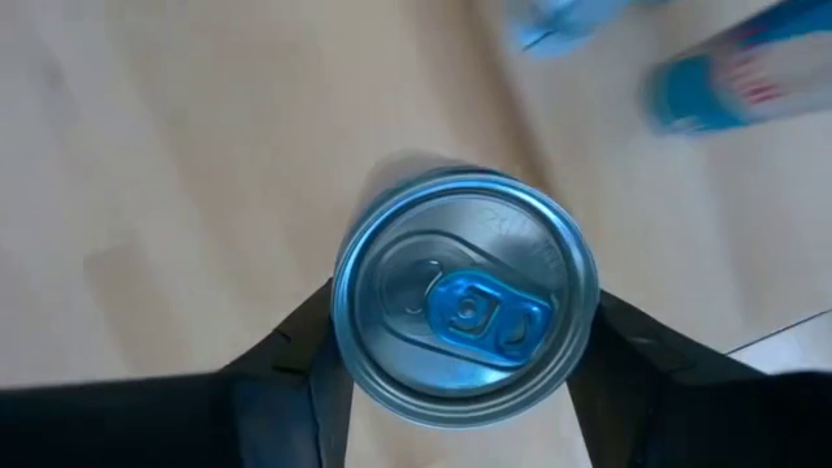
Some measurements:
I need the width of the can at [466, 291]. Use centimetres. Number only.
5.0
